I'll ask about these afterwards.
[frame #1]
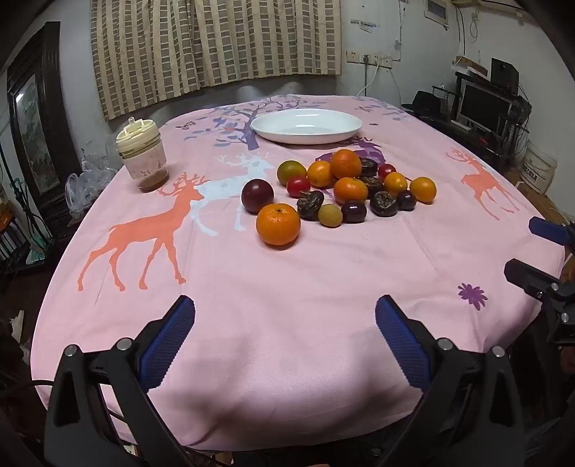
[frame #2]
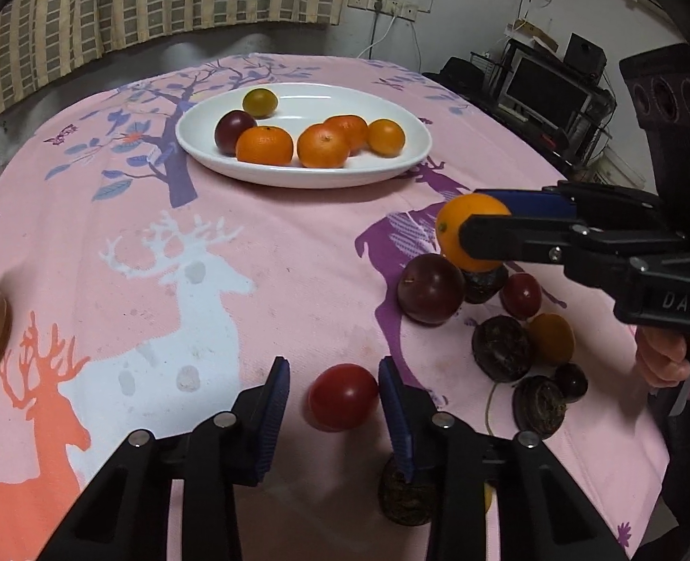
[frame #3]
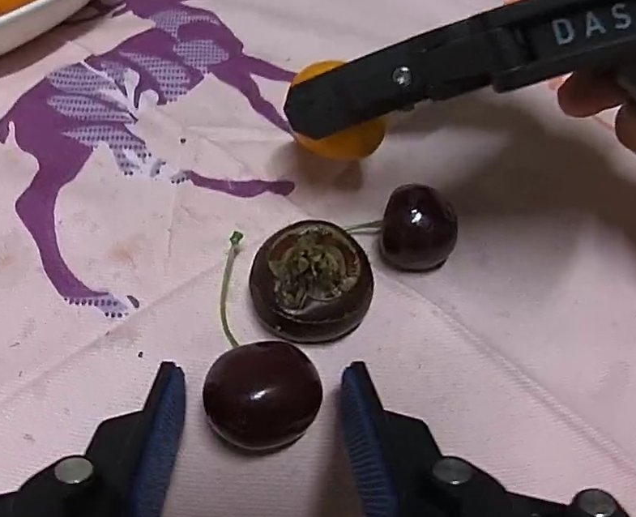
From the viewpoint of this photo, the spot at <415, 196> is 160mm away.
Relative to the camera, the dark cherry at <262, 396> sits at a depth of 114mm.
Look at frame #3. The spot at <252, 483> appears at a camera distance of 119mm.
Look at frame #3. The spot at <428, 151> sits 211mm from the camera.
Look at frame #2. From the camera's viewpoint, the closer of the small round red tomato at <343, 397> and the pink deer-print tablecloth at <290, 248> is the small round red tomato.
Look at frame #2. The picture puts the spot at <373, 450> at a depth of 120mm.
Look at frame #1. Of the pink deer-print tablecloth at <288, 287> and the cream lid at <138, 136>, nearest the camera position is the pink deer-print tablecloth.
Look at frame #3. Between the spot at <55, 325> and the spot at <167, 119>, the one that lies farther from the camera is the spot at <167, 119>.
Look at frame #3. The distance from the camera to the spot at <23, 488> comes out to 65mm.
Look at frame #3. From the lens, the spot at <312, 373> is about 121mm away.
